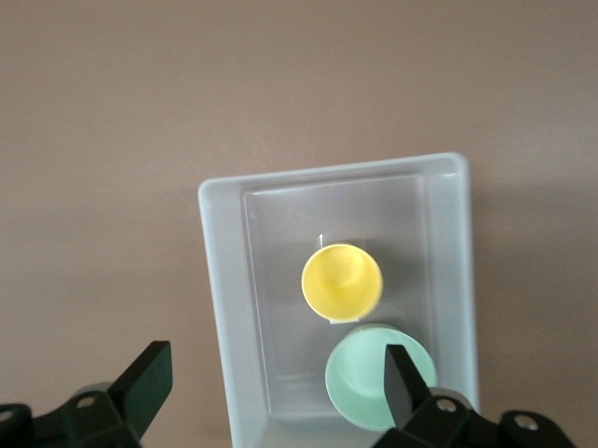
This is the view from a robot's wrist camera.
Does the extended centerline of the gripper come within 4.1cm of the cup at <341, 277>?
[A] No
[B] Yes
A
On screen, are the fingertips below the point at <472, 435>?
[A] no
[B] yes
A
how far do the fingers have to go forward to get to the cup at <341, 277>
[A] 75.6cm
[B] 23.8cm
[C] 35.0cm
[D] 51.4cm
B
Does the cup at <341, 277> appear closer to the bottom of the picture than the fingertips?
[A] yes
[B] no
B
